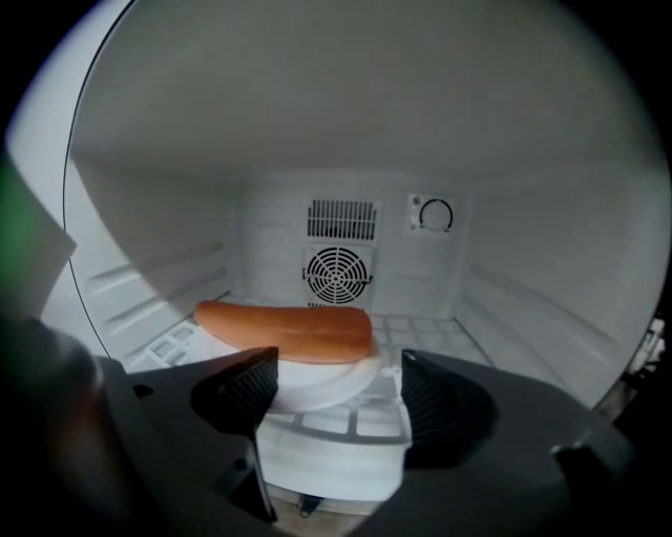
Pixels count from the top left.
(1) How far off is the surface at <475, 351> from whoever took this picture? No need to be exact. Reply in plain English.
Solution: The surface at <475, 351> lies at roughly 0.14 m from the camera.
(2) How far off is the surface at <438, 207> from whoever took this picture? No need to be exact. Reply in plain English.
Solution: The surface at <438, 207> lies at roughly 0.18 m from the camera.
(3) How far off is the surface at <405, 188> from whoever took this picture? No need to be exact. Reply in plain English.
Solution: The surface at <405, 188> lies at roughly 0.18 m from the camera.
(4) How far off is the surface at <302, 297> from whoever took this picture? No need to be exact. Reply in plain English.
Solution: The surface at <302, 297> lies at roughly 0.23 m from the camera.
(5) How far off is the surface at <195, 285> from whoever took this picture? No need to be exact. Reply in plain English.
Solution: The surface at <195, 285> lies at roughly 0.17 m from the camera.
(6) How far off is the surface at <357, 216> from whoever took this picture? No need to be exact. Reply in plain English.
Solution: The surface at <357, 216> lies at roughly 0.20 m from the camera.
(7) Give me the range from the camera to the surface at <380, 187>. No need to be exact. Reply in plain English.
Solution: From where the picture was taken, the surface at <380, 187> is about 0.19 m away.
